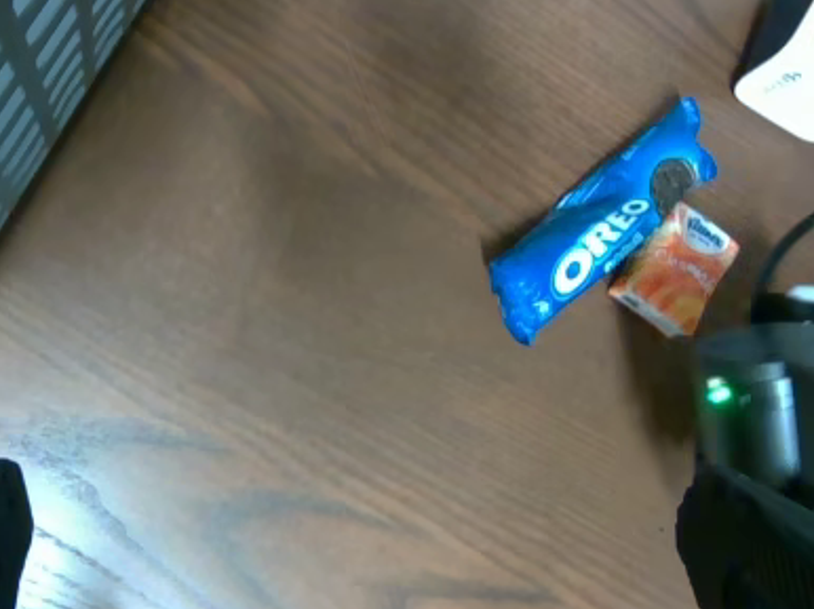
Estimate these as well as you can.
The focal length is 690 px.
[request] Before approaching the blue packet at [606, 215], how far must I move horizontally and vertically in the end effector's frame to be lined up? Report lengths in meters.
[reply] Right 0.154 m, then down 0.086 m.
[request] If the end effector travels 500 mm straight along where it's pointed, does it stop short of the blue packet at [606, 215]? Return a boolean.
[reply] False
